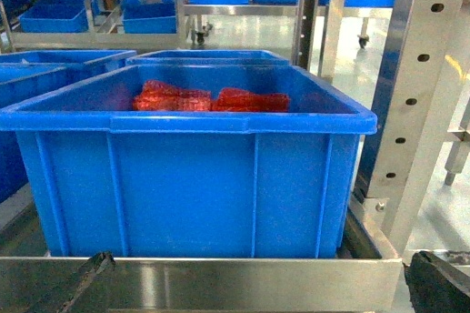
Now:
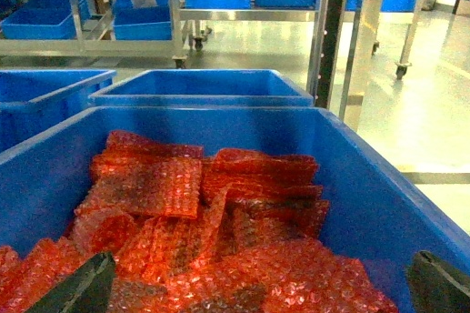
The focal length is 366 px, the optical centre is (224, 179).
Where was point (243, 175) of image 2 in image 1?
[238, 107]
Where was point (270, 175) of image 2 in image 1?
[257, 106]
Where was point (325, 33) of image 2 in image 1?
[304, 16]
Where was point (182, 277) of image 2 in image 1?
hidden
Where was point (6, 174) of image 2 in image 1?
[96, 87]
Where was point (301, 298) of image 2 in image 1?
hidden
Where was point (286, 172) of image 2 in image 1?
[268, 104]
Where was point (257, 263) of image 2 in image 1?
hidden
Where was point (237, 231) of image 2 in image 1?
hidden
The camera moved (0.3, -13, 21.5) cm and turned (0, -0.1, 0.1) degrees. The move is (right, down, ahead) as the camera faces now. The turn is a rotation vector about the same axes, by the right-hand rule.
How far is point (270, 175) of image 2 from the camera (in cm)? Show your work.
In image 1: (257, 106)
Lens distortion: small
Without the rotation = (257, 106) rotated by (0, 0.1, -0.1) degrees = (258, 106)
Shift in y = 106 - 175 = -69 px
Pixels from centre = 106 - 179 = -73 px
Depth = (focal length · move down - pixels from centre · move ahead) / shift = (366 · (-13) - (-73) · 21.5) / (-69) = (-4758 - (-1569.5)) / (-69) = -3188.5 / (-69) = 46.2 cm
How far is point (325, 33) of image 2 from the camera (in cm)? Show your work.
In image 1: (304, 16)
Lens distortion: small
Without the rotation = (304, 16) rotated by (0, 0.1, -0.1) degrees = (304, 16)
Shift in x = 304 - 325 = -21 px
Pixels from centre = 304 - 224 = 80 px
Depth = (focal length · move right - pixels from centre · move ahead) / shift = (366 · 0.3 - 80 · 21.5) / (-21) = (109.8 - 1720) / (-21) = -1610.2 / (-21) = 76.7 cm
